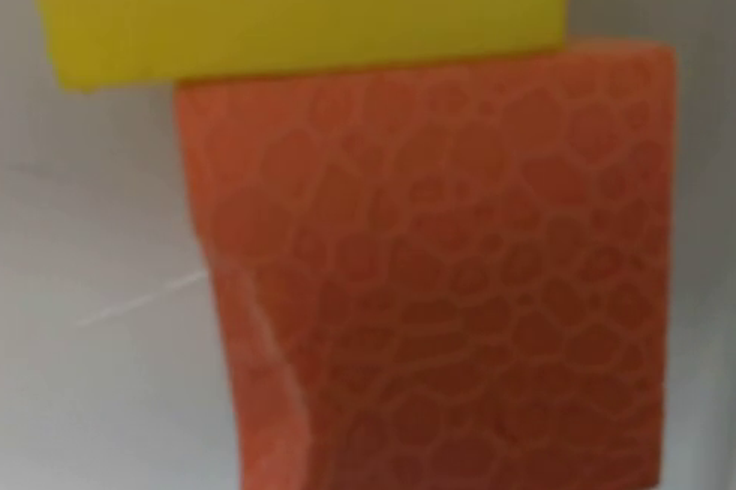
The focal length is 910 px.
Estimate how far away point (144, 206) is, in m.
0.095
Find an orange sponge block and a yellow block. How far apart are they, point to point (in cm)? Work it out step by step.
Orange sponge block: at (442, 280), depth ~ 7.6 cm
Yellow block: at (308, 26), depth ~ 6.8 cm
Offset across the image ~ 2.1 cm
Depth offset = 7.6 - 6.8 = 0.8 cm
Straight-line distance = sqrt(offset across the image**2 + depth offset**2) = sqrt(2.1**2 + 0.8**2) = 2.2 cm
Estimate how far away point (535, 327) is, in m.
0.078
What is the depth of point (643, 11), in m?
0.096
